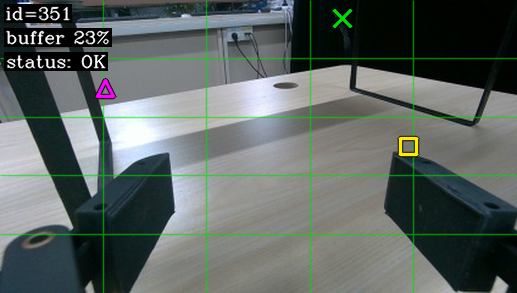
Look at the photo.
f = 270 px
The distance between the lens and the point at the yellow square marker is 32 cm.
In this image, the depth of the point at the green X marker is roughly 122 cm.
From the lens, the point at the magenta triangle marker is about 124 cm away.
